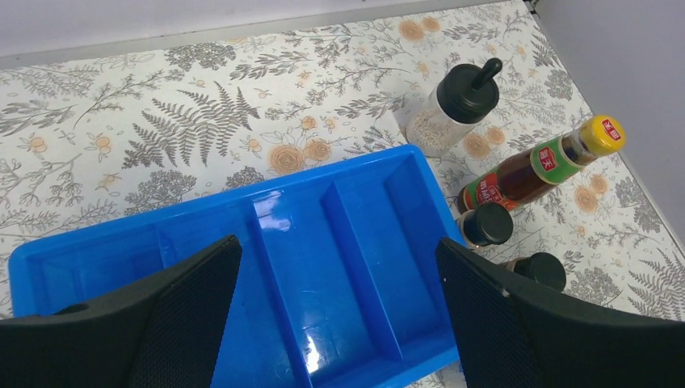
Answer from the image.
Looking at this frame, how far are the fingertips from the black domed lid at column 467, row 92? Measure in centimeters.

27.9 cm

What about the yellow cap, within 10 cm of the jaw tips? True or false?

false

Is the tool tip left of the tiny black-capped bottle at column 486, row 222? True or false?

true

Compute the distance along the gripper's forward axis from the finger tips to the tiny black-capped bottle at column 486, row 222. Measure in centimeters.

10.7 cm

